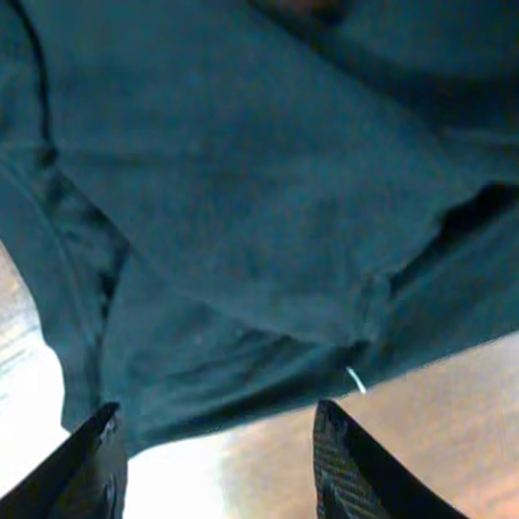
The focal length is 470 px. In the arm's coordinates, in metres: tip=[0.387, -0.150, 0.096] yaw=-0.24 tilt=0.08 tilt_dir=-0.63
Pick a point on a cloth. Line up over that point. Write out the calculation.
Cloth: at (219, 157)
Going straight down, the gripper lands at: (203, 223)
Offset right in the picture ≈ 0.006 m
Offset up in the picture ≈ 0.026 m
Picture right, in the arm's axes = (cos(yaw), sin(yaw)) = (cos(-0.24), sin(-0.24)) = (0.971, -0.238)
Picture up, in the arm's axes = (-sin(yaw), cos(yaw)) = (0.238, 0.971)
Move = offset right * picture right + offset up * picture up = 0.006 * (0.971, -0.238) + 0.026 * (0.238, 0.971) = (0.012, 0.024) m
Goal = tip + move = (0.387, -0.150) + (0.012, 0.024) = (0.399, -0.126) m
Length of the move = sqrt(0.012^2 + 0.024^2) = 0.027 m
Lined up before moving (within 0.02 m)? 0.027 >= 0.02, so no
